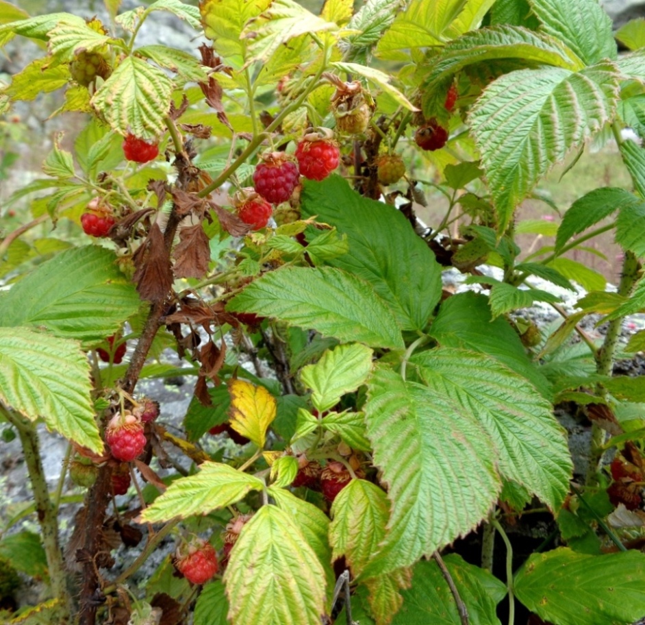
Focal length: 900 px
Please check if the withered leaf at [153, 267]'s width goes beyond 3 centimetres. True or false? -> False
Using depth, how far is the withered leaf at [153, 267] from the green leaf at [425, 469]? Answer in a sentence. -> I get 12.8 centimetres.
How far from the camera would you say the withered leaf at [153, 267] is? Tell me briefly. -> Roughly 34.4 centimetres.
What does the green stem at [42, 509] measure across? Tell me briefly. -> 0.8 centimetres, roughly.
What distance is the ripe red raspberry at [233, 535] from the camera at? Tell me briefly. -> Somewhere near 32.4 centimetres.
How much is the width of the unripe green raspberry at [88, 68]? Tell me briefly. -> The unripe green raspberry at [88, 68]: about 1.4 centimetres.
